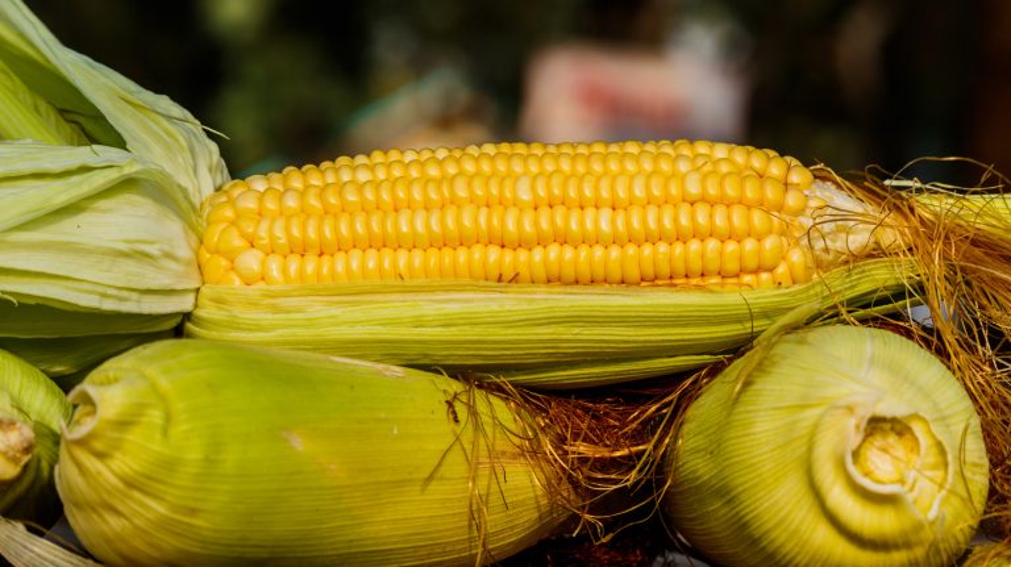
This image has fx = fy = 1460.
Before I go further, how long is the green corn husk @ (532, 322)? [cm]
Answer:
I'd say 20.1 centimetres.
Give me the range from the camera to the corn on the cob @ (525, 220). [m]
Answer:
I'd estimate 0.416 metres.
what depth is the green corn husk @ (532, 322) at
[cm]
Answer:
Somewhere near 40.0 centimetres.
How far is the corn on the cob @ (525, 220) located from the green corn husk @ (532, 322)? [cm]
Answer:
Estimated: 3.3 centimetres.
